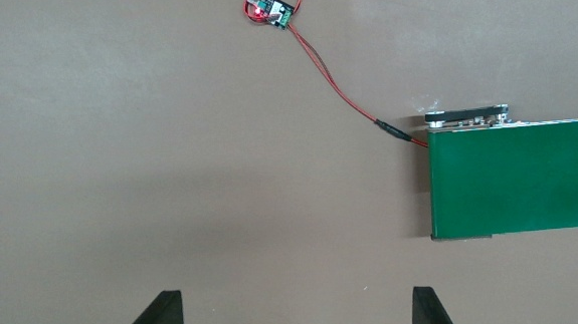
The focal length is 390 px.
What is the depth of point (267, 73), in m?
0.57
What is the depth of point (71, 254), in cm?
62.0
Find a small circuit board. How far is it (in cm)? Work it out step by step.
Position in the image: (273, 8)
Opposite edges: (257, 2), (290, 19)
Size in pixels = √((290 - 257)² + (19 - 2)²) = 37 px
Actual size ≈ 5.2 cm
Distance = focal length · actual size / size in pixels = 390 · 5.2 / 37 = 54.8 cm
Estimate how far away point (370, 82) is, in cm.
57.3
